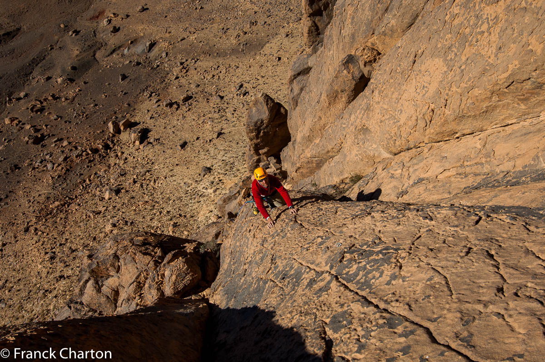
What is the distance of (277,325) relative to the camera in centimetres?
445

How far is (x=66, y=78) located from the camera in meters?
26.4

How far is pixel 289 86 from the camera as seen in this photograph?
1338 cm

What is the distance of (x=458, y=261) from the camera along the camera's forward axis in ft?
12.6

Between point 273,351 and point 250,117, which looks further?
point 250,117

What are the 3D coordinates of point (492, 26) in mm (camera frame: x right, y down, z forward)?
(3707, -2596, 5648)

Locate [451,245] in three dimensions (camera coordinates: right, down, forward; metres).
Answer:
(2.19, 0.79, 4.11)

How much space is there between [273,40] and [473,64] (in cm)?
1921

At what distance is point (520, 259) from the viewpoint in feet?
11.8

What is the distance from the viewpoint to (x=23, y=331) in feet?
12.0

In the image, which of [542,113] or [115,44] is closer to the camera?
[542,113]

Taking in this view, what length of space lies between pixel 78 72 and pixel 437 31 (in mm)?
28409

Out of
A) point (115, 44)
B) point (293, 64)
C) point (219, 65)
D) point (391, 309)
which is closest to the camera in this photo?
point (391, 309)

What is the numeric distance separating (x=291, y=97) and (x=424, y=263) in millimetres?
10140

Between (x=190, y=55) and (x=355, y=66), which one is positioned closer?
(x=355, y=66)

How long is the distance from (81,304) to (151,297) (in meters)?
3.50

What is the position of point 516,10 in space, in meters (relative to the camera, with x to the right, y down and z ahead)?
(3.84, -2.69, 5.30)

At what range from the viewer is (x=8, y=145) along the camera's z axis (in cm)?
2206

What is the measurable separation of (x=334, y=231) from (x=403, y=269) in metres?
1.42

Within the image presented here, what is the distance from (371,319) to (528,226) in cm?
223

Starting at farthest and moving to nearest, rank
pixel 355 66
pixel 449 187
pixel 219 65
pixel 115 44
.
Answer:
pixel 115 44 → pixel 219 65 → pixel 355 66 → pixel 449 187

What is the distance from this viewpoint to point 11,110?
2469cm

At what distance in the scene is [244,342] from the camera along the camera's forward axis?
15.3ft
